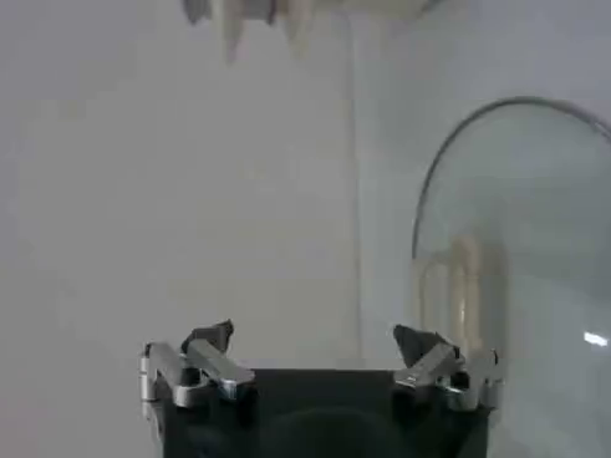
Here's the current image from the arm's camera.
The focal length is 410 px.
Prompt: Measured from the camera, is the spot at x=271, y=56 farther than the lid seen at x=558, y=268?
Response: yep

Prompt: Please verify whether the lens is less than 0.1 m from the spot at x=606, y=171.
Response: nope

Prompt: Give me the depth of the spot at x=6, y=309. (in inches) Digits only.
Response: 23.1

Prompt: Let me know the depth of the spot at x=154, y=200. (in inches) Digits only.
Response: 24.0

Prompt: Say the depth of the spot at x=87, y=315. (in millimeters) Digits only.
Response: 610

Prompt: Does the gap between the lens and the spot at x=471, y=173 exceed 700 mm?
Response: nope

